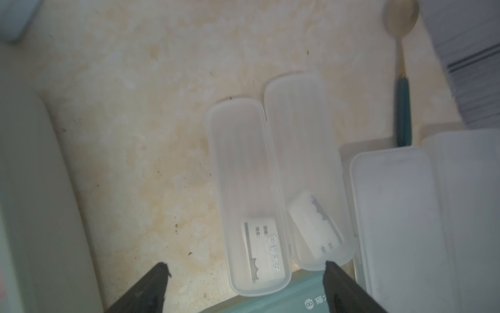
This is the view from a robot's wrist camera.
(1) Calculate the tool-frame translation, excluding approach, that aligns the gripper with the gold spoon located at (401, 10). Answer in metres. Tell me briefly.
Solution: You'd move 0.206 m to the right and 0.156 m up.
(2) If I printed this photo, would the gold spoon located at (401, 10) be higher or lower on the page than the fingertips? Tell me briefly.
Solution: In the photo, the gold spoon located at (401, 10) appears higher than the fingertips.
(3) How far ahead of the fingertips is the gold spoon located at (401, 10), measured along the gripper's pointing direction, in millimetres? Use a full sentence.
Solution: Along the gripper's pointing direction, the gold spoon located at (401, 10) lies ahead of the fingertips by 237 mm.
